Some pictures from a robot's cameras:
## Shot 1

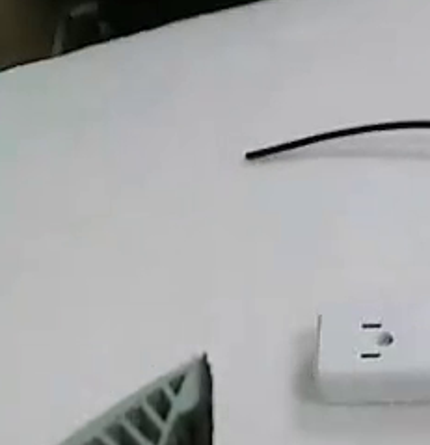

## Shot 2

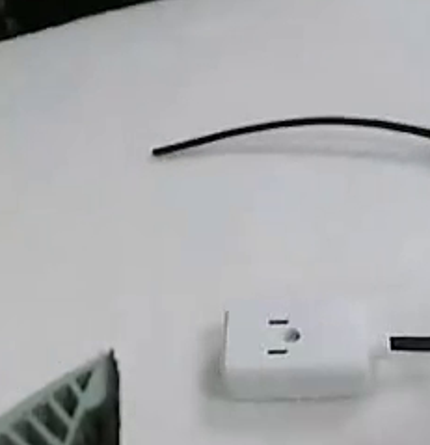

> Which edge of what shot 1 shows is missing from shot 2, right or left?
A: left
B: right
A: left
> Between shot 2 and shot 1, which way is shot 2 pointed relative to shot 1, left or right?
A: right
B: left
A: right
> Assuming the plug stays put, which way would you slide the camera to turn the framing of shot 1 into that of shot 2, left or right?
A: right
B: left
A: right
